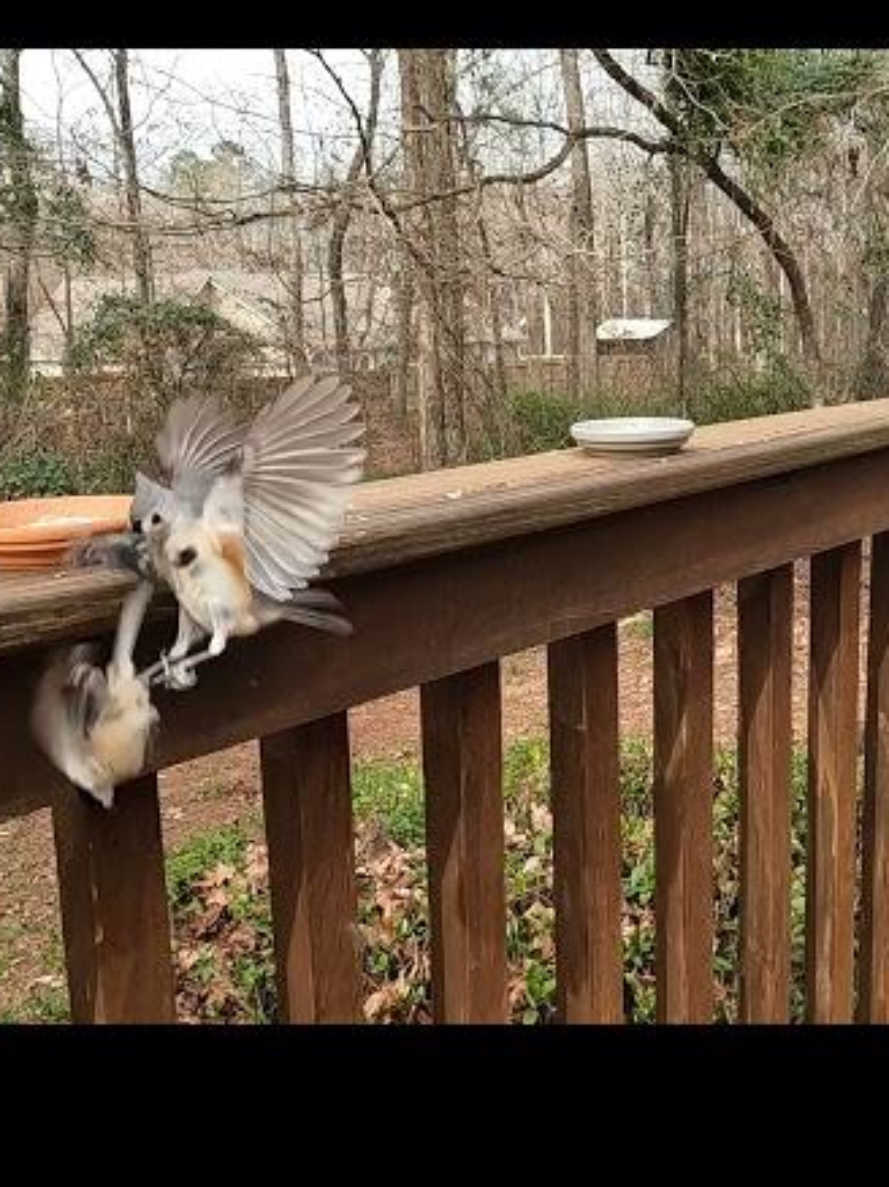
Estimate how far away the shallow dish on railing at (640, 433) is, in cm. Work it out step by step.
Opposite edges: (568, 432), (695, 432)
Real size ≈ 11.2 cm
Size in pixels = 695 − 568 = 127 px
Focal length ≈ 1330 px
Distance from the camera = focal length × real size / size in pixels = 1330 × 11.2 / 127 = 117.3 cm
